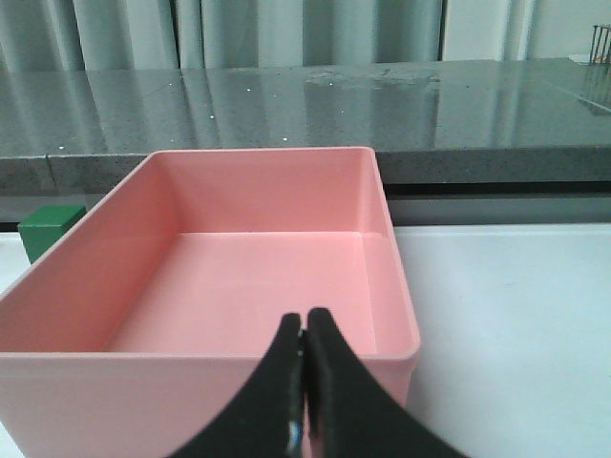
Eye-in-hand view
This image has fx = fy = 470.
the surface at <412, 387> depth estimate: 0.341m
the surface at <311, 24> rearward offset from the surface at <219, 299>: 0.658m
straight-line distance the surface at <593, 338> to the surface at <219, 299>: 0.315m
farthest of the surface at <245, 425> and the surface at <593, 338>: the surface at <593, 338>
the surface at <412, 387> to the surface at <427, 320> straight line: 0.080m
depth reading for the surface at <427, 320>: 0.407m
